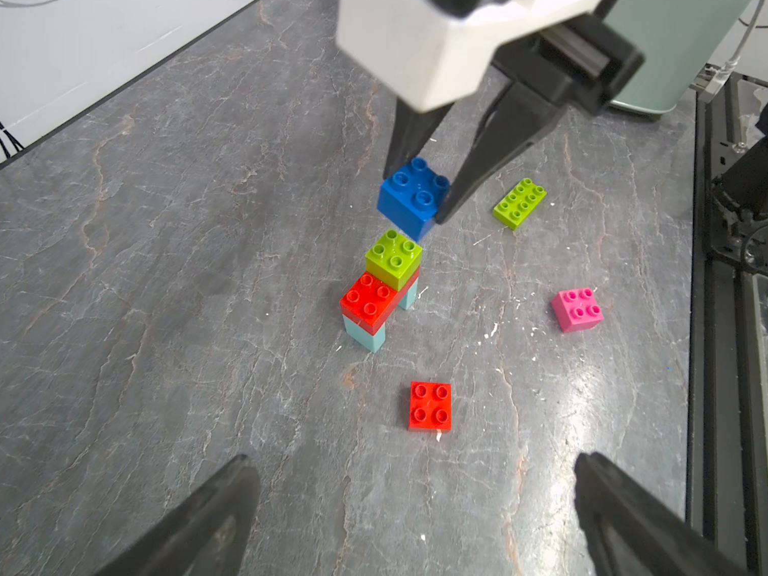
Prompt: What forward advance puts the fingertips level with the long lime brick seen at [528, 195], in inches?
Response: 12.6 in

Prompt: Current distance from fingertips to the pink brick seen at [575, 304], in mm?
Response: 261 mm

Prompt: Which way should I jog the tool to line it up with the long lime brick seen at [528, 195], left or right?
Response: right

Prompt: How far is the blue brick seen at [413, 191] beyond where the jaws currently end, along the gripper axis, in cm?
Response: 12.2 cm

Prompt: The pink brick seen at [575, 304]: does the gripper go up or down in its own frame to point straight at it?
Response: down

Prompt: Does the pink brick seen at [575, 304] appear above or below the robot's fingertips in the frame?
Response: above

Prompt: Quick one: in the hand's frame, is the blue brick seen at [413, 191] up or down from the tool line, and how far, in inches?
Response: up 1.7 in

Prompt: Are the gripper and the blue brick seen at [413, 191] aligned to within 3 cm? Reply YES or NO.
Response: NO

